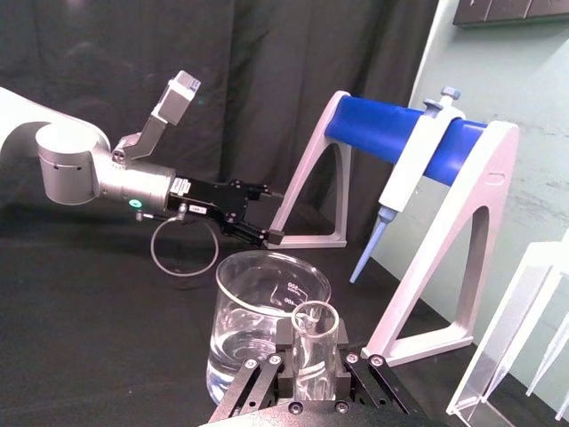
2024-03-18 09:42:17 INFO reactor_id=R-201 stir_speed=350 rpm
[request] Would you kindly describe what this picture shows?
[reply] A gripper holds a small clear glass vessel in front of a beaker of clear liquid, with another robot arm on the left, a pipette hanging on a blue and white stand, and a clear rack on the right.
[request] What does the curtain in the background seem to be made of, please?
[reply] It seems to be made of dark fabric.
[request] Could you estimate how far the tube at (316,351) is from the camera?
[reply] 12.8 centimeters
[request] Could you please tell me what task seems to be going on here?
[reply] Handling labware with robot arms
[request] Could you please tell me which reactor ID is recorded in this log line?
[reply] The recorded reactor ID is R-201.
